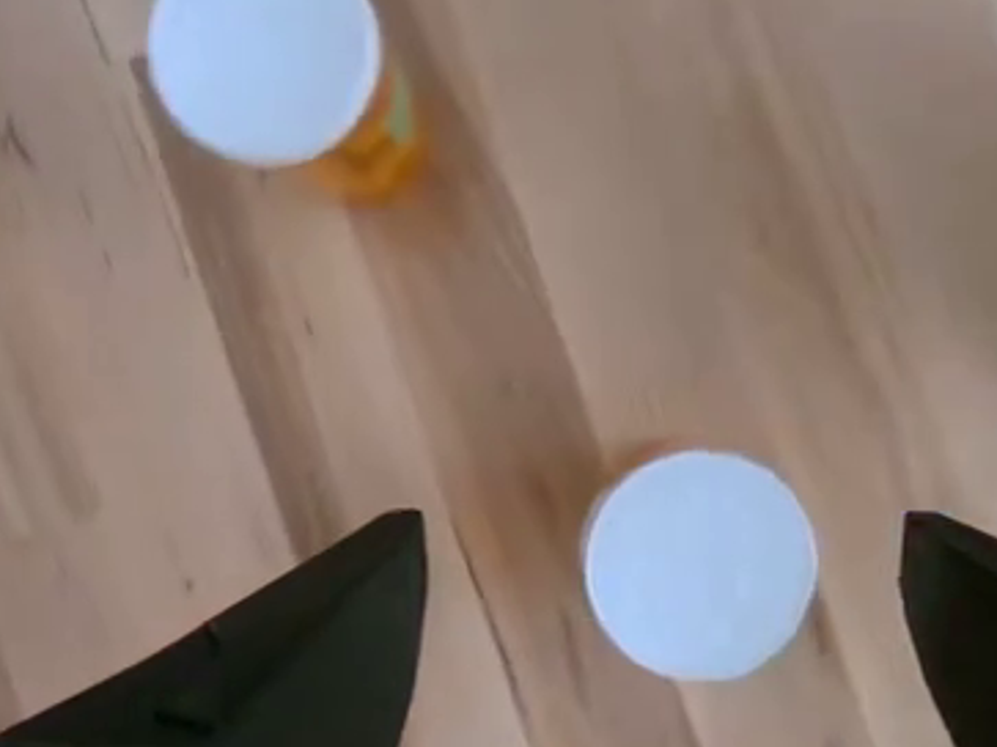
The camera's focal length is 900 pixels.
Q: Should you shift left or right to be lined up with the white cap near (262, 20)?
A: left
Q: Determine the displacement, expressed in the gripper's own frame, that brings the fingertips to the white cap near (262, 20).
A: left 7.5 cm / up 6.2 cm / forward 9.2 cm
